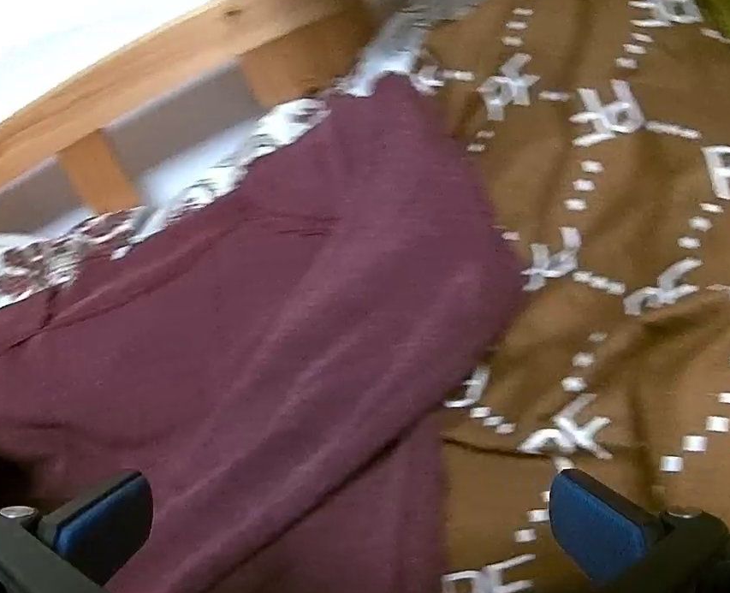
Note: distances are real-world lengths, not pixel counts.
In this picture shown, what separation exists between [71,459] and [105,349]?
0.069 metres

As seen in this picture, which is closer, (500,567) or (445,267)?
(500,567)

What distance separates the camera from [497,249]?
0.268 m

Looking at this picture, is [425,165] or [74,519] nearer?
[74,519]

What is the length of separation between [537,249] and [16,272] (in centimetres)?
46.0

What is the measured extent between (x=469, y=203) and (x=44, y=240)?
1.453 ft

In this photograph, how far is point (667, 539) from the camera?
0.081 m

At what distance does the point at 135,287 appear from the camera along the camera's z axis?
0.383 meters

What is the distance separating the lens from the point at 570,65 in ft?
0.921

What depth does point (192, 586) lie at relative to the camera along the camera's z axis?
22.9cm

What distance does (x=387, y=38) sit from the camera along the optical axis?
44.1 cm

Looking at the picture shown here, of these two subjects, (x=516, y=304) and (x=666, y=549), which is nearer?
(x=666, y=549)

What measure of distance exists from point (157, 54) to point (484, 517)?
0.450 meters

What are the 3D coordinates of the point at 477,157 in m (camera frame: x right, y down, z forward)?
(0.057, -0.070, 0.314)

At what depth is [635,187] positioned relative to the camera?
244mm

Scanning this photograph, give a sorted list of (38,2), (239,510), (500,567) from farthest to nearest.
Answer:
(38,2) > (239,510) > (500,567)

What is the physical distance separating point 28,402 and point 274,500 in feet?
0.651

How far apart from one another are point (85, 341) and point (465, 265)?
0.787 feet

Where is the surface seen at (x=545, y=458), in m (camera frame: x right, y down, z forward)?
(0.065, 0.057, 0.217)

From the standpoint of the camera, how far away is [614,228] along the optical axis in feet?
0.805

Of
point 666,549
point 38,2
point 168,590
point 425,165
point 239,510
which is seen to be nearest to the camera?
point 666,549

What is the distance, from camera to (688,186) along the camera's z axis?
0.721ft

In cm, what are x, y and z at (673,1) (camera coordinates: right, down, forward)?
(14.8, -14.3, 25.8)
